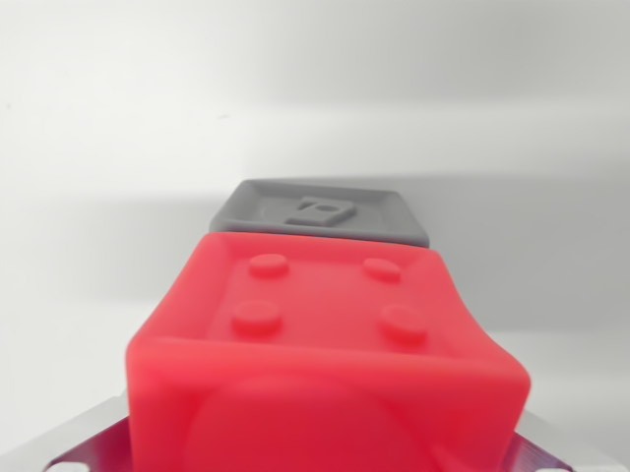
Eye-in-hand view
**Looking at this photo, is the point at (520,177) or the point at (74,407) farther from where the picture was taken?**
The point at (74,407)

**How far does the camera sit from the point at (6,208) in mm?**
Approximately 174 mm

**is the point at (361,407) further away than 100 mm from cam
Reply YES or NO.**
NO

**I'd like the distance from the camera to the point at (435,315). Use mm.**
Approximately 88 mm

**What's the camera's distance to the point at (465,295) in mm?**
Approximately 182 mm

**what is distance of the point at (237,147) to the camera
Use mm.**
Approximately 167 mm

